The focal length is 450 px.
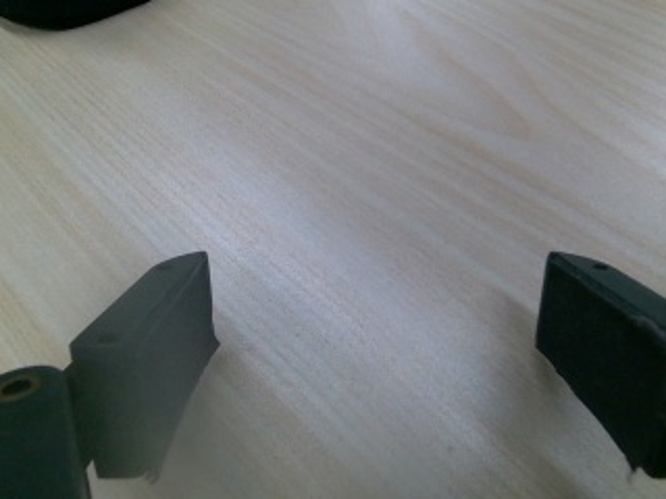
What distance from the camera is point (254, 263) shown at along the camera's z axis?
118 mm

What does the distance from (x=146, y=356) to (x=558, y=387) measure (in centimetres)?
8.8

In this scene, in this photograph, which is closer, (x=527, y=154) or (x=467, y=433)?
(x=467, y=433)

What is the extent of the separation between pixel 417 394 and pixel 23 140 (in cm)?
13.6

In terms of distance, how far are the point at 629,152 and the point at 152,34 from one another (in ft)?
0.527

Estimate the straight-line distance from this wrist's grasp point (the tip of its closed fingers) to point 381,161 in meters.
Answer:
0.038

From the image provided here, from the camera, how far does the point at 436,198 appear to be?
126 millimetres

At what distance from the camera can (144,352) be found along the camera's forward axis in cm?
6.3

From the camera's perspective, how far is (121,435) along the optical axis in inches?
2.46

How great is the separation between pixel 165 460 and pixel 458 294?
0.077 m

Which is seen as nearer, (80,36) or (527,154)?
(527,154)

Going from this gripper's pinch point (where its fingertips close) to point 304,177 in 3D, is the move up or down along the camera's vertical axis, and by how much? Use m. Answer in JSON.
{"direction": "up", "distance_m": 0.027}

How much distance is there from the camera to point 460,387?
103 millimetres

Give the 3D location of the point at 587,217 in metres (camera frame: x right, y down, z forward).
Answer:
(0.070, -0.009, 0.123)

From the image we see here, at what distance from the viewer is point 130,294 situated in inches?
2.89

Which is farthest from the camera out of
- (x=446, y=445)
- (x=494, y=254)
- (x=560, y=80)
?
(x=560, y=80)

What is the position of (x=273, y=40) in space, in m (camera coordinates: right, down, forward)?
(-0.021, -0.073, 0.156)

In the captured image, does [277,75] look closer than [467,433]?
No

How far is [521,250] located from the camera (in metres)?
0.118

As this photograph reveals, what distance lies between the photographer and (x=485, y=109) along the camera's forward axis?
141 mm

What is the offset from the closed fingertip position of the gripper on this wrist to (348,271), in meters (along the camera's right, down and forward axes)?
(-0.006, -0.001, 0.004)

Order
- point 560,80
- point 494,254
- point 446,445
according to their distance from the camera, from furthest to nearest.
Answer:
point 560,80 → point 494,254 → point 446,445

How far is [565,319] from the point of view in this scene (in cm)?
8.2

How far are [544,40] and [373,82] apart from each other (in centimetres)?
6.3

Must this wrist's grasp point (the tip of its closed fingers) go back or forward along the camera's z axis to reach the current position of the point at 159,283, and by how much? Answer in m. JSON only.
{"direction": "back", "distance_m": 0.036}

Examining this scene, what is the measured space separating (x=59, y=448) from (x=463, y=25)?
166 mm

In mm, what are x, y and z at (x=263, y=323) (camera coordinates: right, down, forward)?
(-17, 18, 111)
